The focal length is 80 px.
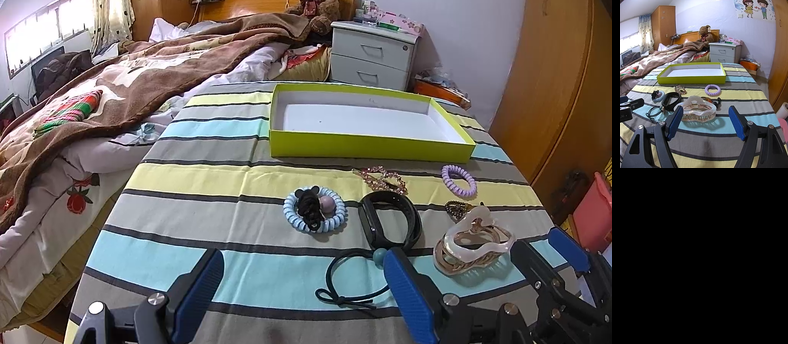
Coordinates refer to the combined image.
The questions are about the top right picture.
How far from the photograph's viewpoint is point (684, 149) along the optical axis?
0.352 ft

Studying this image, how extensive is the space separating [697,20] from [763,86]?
1.966 meters

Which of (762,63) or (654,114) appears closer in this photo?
(654,114)

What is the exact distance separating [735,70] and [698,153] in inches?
15.13

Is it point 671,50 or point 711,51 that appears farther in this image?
point 671,50

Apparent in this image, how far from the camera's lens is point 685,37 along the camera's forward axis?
69.60 inches

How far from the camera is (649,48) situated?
2.076 metres

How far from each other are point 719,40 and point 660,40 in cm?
160.9

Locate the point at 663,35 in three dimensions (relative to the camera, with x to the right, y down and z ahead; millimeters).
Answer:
(-1140, -1385, 1716)

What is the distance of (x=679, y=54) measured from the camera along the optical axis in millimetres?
942

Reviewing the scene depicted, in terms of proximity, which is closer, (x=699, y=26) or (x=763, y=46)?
(x=763, y=46)

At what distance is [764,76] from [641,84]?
5.514 feet

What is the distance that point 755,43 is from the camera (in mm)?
1030

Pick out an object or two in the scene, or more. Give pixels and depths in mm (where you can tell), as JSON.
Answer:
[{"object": "wooden wardrobe", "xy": [786, 51]}, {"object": "purple coil tie", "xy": [712, 89]}, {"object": "black wristband", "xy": [671, 100]}, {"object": "empty lime-green box", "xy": [691, 78], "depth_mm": 277}, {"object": "thin black hair tie", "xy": [655, 112]}, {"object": "sparkly pink clip", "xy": [680, 89], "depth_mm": 262}]

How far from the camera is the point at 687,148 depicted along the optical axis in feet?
0.359

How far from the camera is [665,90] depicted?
0.863 ft

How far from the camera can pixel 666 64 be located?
0.696 metres

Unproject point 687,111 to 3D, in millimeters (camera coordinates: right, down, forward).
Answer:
(-33, 55, 151)
